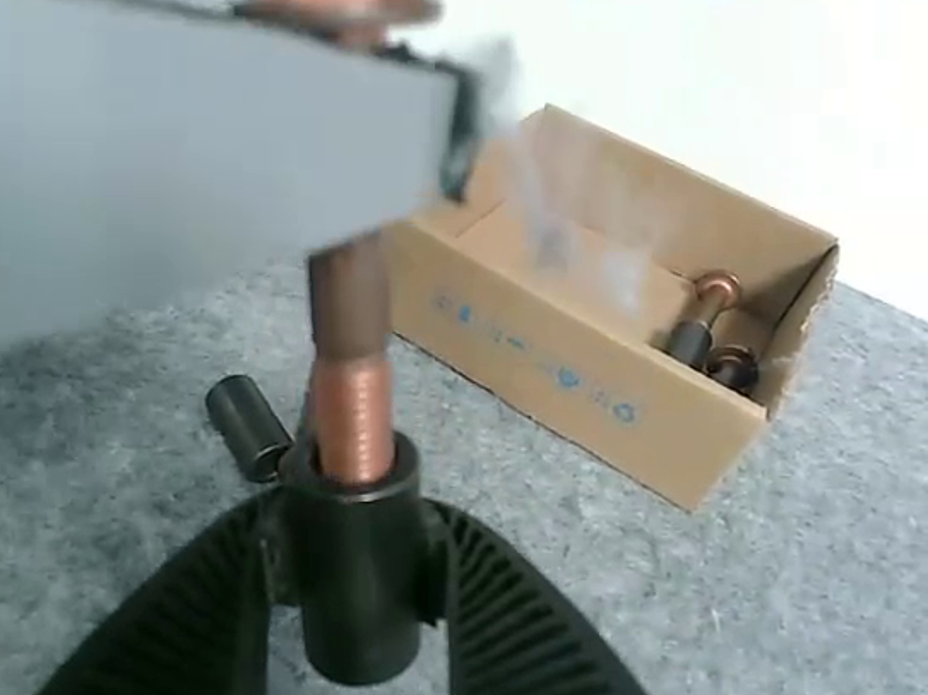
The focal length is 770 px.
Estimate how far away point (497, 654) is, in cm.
9.0
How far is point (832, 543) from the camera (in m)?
0.279
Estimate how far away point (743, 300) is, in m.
0.373
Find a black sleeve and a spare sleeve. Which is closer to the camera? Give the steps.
Black sleeve: at (350, 576), depth ≈ 10.9 cm
Spare sleeve: at (245, 418), depth ≈ 24.7 cm
Comparison: 10.9 < 24.7
Answer: black sleeve
